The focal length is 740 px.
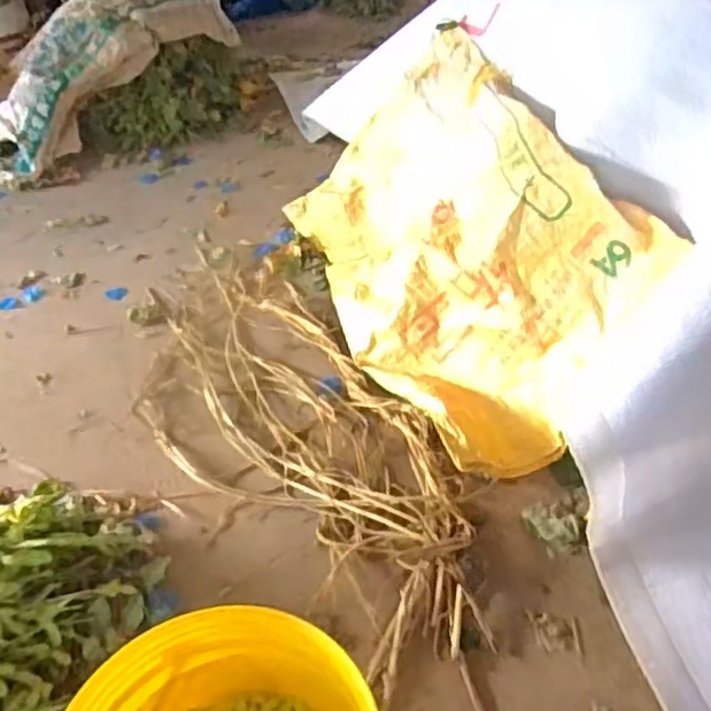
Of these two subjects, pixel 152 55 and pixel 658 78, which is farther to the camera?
pixel 152 55

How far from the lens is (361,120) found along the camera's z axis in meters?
1.672

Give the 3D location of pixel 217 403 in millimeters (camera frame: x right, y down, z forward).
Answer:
(-223, 78, 1195)

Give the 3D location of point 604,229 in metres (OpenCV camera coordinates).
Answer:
(0.349, -0.177, 1.033)

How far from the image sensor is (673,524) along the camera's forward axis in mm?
857

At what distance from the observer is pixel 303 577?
3.069 feet

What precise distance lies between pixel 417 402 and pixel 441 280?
0.204 metres

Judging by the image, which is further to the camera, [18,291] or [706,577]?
[18,291]

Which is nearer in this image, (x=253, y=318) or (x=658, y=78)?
(x=658, y=78)

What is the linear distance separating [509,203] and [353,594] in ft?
1.964

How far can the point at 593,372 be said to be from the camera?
1.103 metres

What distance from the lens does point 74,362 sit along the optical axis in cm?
131.9

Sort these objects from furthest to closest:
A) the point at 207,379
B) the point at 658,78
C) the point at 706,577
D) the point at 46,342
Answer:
the point at 46,342 > the point at 207,379 > the point at 658,78 > the point at 706,577

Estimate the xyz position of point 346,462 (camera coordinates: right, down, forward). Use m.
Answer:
(-0.013, 0.156, 1.083)

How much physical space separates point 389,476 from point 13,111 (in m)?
1.437

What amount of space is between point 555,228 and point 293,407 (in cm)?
48.3

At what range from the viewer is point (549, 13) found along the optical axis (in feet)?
4.489

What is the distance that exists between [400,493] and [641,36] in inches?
31.83

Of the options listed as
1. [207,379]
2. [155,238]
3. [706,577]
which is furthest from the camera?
[155,238]

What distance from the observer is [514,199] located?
109.5 centimetres

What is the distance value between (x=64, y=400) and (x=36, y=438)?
8.7 centimetres

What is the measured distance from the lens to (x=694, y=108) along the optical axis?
1.006 meters

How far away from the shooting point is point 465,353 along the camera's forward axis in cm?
117.9
